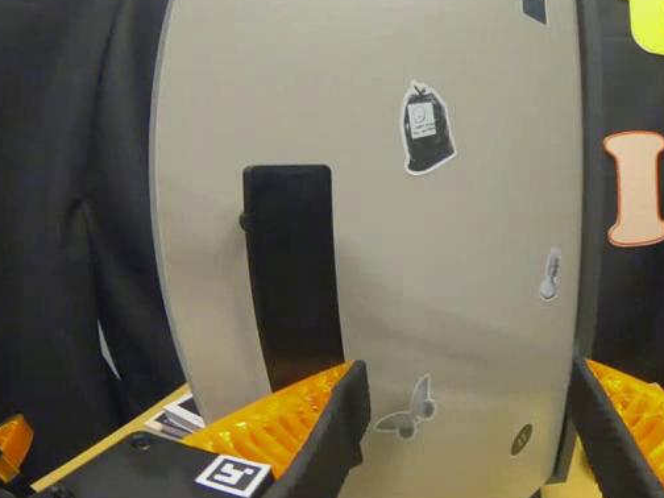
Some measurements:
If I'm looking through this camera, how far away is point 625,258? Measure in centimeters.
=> ~32.1 cm
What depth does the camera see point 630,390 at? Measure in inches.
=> ~3.6 in
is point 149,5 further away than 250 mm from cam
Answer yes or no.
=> Yes
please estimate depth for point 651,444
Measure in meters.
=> ~0.067 m
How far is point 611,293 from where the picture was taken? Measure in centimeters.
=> ~33.1 cm
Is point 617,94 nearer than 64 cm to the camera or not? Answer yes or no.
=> Yes
